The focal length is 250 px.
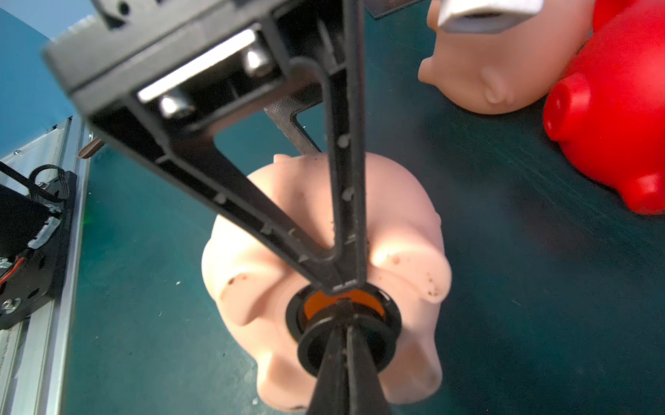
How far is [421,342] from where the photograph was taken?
104mm

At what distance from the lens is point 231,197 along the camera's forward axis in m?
0.071

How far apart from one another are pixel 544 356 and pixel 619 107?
0.134 meters

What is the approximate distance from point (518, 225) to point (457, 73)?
0.401ft

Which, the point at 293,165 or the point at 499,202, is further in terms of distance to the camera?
the point at 499,202

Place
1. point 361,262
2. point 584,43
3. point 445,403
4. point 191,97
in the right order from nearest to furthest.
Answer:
point 191,97, point 361,262, point 445,403, point 584,43

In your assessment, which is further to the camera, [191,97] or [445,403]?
[445,403]

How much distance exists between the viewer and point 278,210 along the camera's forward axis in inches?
3.22

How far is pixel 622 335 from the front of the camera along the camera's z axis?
13.4cm

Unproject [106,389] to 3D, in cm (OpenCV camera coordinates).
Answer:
(-16.7, 12.5, 19.5)

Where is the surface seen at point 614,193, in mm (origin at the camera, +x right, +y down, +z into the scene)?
(196, -9, 171)

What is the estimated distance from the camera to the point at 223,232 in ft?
0.346

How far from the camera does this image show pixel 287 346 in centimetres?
10.7

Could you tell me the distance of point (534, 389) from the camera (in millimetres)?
133

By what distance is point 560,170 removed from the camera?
0.190 metres

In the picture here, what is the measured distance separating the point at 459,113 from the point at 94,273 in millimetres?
395

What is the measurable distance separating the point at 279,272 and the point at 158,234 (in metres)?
0.240

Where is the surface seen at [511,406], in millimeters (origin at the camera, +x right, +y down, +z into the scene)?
(93, 96, 132)

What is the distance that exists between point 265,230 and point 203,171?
0.024 m

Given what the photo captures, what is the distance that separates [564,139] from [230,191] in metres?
0.208

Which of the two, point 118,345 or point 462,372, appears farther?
point 118,345

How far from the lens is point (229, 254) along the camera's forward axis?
0.315 ft

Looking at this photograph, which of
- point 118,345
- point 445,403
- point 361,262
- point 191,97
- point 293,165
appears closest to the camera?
point 191,97
